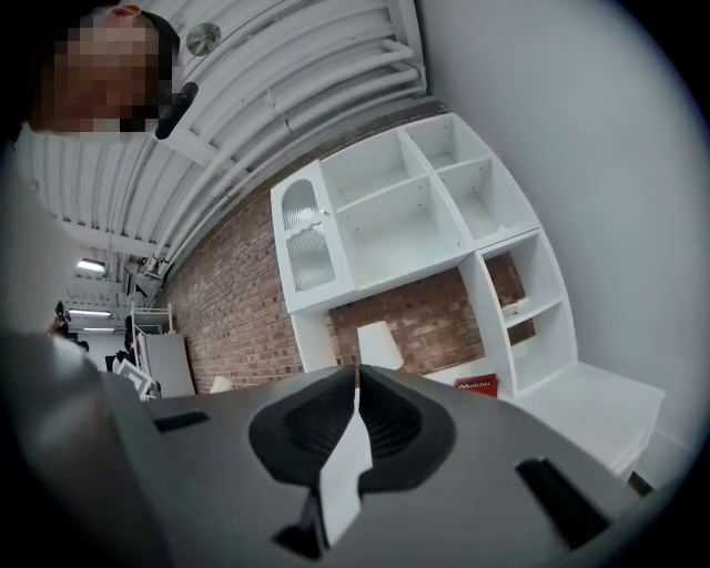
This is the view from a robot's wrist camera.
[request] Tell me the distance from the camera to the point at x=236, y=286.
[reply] 49 inches, roughly.
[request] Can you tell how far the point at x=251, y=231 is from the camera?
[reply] It's roughly 50 inches from the lens.
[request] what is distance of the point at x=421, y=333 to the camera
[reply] That's 31 inches.
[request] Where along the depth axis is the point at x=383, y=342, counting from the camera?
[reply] It's roughly 23 inches from the lens.
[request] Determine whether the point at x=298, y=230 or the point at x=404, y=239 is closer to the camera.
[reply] The point at x=298, y=230, it seems.
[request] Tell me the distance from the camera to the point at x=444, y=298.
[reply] 30 inches, roughly.
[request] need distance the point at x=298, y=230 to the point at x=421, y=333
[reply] My estimate is 29 inches.
